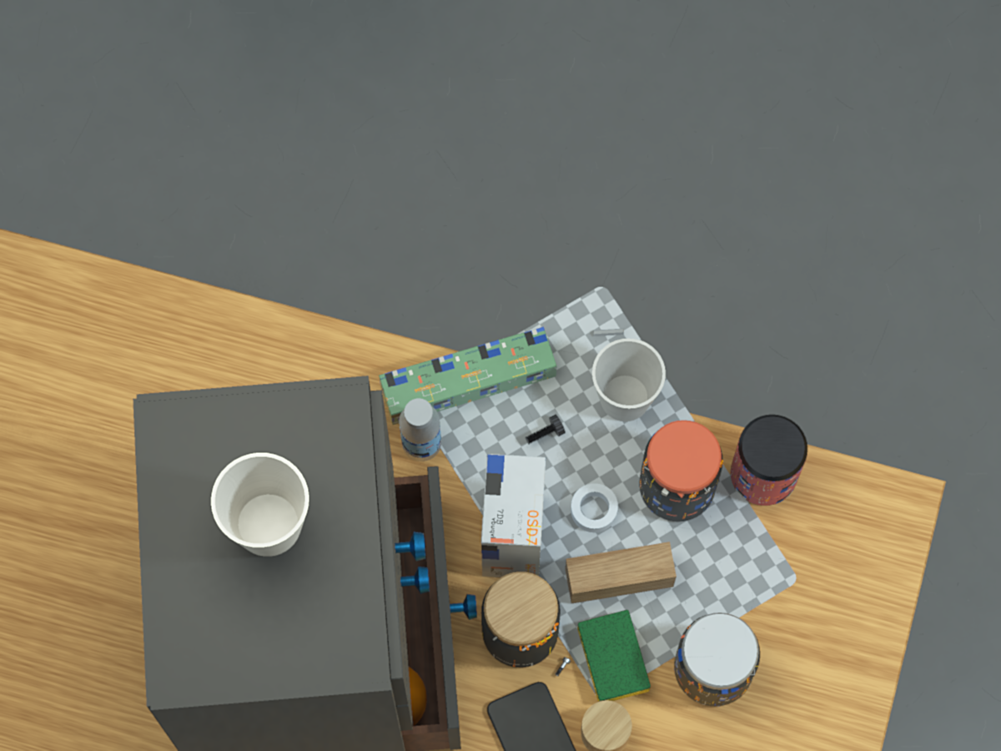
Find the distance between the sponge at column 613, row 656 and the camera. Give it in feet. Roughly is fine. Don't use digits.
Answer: Nine feet
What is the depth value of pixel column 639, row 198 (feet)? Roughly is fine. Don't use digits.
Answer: Twelve feet
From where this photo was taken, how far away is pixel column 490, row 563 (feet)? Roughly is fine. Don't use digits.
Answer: Nine feet
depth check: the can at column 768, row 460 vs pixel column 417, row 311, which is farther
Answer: Pixel column 417, row 311
